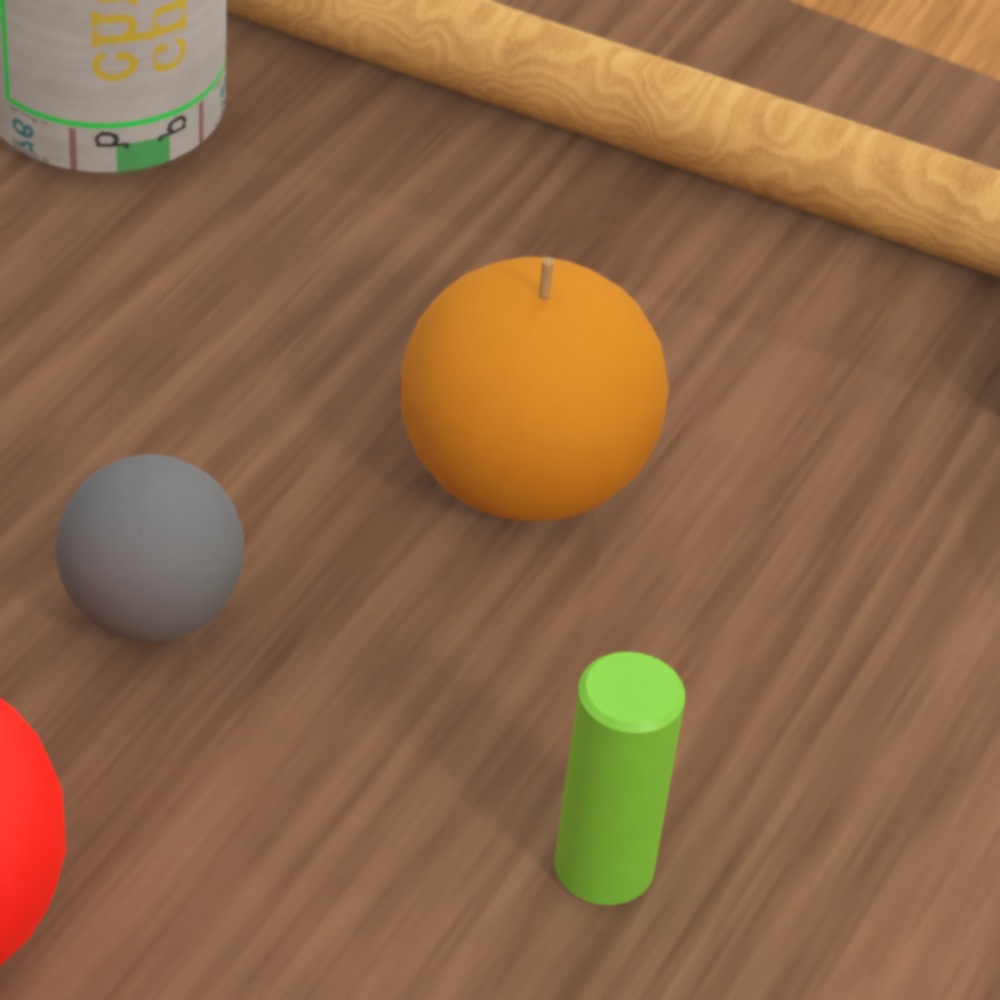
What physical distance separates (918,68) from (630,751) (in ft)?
1.004

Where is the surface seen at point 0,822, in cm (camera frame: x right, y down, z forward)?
(-9.1, 5.9, 53.7)

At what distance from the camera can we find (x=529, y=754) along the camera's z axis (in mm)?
622

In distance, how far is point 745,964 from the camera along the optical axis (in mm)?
588

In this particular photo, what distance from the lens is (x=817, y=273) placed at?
0.738 metres

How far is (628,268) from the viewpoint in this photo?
2.410ft

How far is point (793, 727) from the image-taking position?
0.632 metres

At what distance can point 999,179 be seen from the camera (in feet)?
2.393

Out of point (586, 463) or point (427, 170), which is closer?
point (586, 463)

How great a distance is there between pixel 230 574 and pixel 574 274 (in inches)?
4.01

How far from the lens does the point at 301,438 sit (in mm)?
684

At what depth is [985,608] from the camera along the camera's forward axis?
0.661m

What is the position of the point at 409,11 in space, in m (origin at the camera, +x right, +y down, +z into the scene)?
(-0.023, -0.126, 0.764)

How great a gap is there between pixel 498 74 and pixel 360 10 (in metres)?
0.041

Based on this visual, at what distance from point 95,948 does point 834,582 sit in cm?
18.9

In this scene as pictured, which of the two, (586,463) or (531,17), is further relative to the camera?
(531,17)

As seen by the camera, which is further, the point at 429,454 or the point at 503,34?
the point at 503,34
